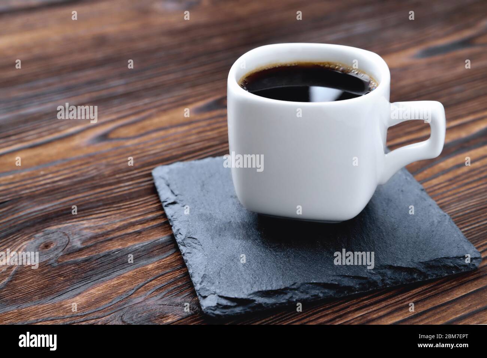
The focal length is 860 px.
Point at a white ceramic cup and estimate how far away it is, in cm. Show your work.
Position in the image: (320, 138)
Endpoints: (230, 145), (444, 128)
Apparent span = √((444 − 230)² + (145 − 128)²) = 215 px
True span ≈ 8.2 cm
Depth = focal length × true span ÷ apparent span = 860 × 8.2 ÷ 215 = 32.8 cm
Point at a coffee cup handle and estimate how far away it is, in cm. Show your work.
Position in the image: (422, 146)
Endpoints: (384, 183), (434, 100)
Apparent span = √((434 − 384)² + (183 − 100)²) = 97 px
True span ≈ 3.8 cm
Depth = focal length × true span ÷ apparent span = 860 × 3.8 ÷ 97 = 33.7 cm
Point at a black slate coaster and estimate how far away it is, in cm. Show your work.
Position in the image: (301, 242)
Endpoints: (174, 235), (478, 254)
Apparent span = √((478 − 174)² + (254 − 235)²) = 305 px
True span ≈ 12.0 cm
Depth = focal length × true span ÷ apparent span = 860 × 12.0 ÷ 305 = 33.8 cm
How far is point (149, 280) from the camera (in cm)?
33.0
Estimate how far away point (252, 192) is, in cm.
33.7
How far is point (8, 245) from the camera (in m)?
0.351
